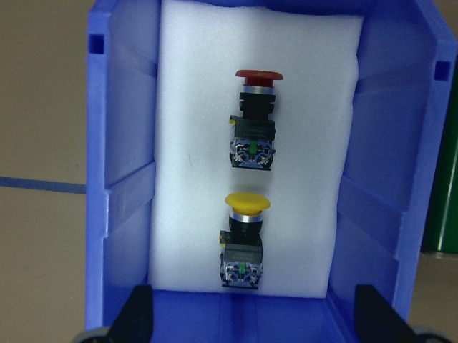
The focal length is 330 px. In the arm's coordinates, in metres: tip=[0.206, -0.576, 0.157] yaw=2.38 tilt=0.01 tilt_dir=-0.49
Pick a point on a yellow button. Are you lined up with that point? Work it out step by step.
Yellow button: at (247, 204)
Where the gripper would land: (247, 223)
Gap right in the image ≈ 0.000 m
Gap up in the image ≈ 0.017 m
Image right, in the arm's axes = (cos(yaw), sin(yaw)) = (cos(2.38), sin(2.38)) = (-0.724, 0.690)
Image up, in the arm's axes = (-sin(yaw), cos(yaw)) = (-0.690, -0.724)
Move = gap right × image right + gap up × image up = 0.000 × (-0.724, 0.690) + 0.017 × (-0.690, -0.724) = (-0.012, -0.012) m
Goal = tip + move = (0.206, -0.576) + (-0.012, -0.012) = (0.194, -0.588) m
Distance to move = √((-0.012)² + (-0.012)²) = 0.017 m
Lined up (within 0.02 m)? 0.017 < 0.02, so yes
